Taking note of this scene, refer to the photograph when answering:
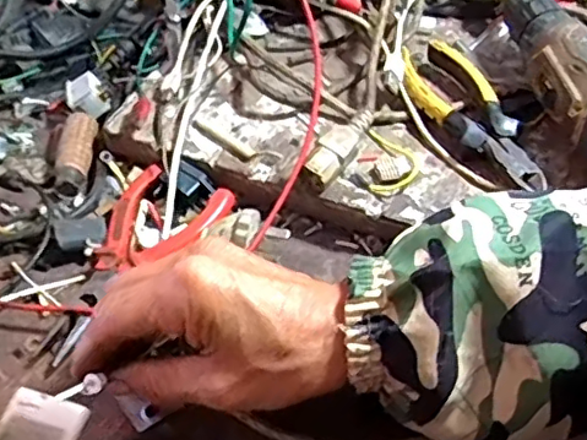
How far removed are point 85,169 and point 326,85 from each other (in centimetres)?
18.0

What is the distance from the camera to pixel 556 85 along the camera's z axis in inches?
16.25

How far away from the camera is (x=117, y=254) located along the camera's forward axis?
1.387 ft

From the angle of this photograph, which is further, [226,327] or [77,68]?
[77,68]

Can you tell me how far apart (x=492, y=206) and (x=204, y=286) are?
0.14 m

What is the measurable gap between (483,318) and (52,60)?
40.5 centimetres

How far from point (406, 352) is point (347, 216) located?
152 millimetres

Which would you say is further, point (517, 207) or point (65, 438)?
point (517, 207)

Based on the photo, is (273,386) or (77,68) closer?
(273,386)

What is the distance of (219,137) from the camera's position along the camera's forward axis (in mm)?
472

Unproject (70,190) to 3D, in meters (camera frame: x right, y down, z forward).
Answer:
(-0.146, -0.019, 0.474)

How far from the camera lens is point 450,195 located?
1.399 feet

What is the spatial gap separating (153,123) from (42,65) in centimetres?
12.7

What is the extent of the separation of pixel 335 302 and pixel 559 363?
10.5 cm

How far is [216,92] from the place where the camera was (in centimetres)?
50.9

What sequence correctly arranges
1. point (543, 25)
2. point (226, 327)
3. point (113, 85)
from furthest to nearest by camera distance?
1. point (113, 85)
2. point (543, 25)
3. point (226, 327)

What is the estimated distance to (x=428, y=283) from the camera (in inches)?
11.54

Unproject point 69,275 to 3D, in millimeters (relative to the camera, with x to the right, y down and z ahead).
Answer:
(-137, 35, 437)

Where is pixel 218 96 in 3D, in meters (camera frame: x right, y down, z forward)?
(-0.052, -0.088, 0.506)

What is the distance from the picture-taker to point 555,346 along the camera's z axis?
11.56 inches

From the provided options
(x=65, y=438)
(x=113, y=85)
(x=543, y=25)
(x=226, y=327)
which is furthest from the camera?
(x=113, y=85)

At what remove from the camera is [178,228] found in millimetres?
445

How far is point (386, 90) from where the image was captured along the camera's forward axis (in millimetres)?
468
